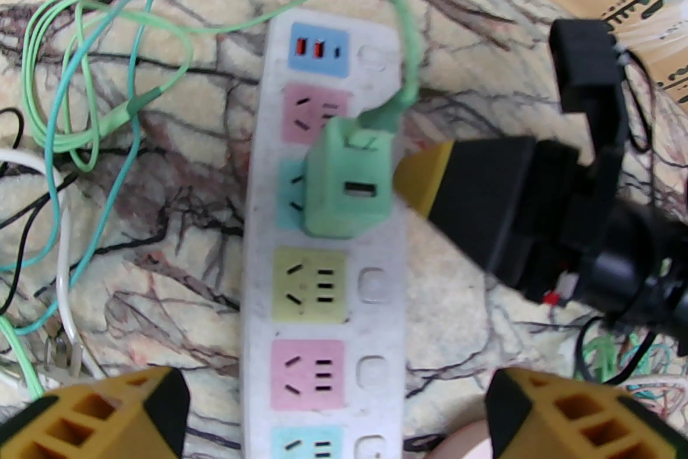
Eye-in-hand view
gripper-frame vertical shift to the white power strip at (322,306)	down by 38 mm
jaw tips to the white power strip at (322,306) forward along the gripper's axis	71 mm
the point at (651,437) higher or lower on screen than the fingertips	lower
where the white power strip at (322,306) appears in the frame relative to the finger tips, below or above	above
